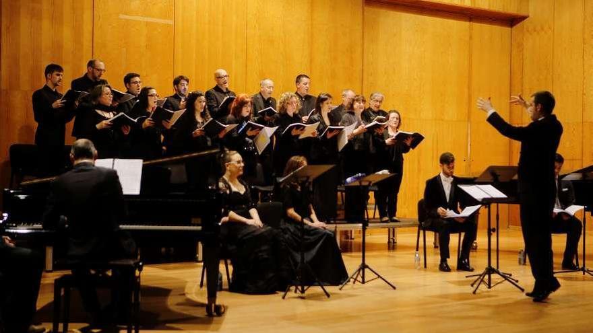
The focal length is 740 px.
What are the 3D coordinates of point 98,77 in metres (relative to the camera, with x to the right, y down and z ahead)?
(-2.14, -0.97, 7.96)

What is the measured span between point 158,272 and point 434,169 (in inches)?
246

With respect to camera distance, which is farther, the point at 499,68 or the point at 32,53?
the point at 499,68

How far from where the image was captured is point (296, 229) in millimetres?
6449

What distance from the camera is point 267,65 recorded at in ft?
33.7

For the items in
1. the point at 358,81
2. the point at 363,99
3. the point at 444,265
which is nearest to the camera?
the point at 444,265

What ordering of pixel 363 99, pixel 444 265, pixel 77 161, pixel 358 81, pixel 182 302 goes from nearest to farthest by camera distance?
1. pixel 77 161
2. pixel 182 302
3. pixel 444 265
4. pixel 363 99
5. pixel 358 81

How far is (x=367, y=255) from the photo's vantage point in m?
8.54

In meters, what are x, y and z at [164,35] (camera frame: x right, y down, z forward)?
(-1.70, -1.68, 9.47)

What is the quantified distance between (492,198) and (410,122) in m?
5.92

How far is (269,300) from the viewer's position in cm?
568

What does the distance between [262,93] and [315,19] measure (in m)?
2.41

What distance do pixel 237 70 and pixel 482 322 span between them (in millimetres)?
5966

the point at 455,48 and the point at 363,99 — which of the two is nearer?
the point at 363,99

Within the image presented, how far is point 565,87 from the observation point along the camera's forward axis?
12.1 meters

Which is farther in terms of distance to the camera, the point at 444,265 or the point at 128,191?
the point at 444,265

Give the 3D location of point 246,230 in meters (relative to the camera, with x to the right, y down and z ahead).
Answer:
(-0.41, 0.52, 6.05)

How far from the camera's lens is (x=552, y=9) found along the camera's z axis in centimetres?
1240

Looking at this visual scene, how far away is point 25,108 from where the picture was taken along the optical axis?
27.9 feet

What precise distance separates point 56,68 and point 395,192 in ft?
13.6

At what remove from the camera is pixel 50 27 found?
866cm

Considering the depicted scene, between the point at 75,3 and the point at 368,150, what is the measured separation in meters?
3.94

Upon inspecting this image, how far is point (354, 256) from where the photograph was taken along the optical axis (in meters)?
8.41
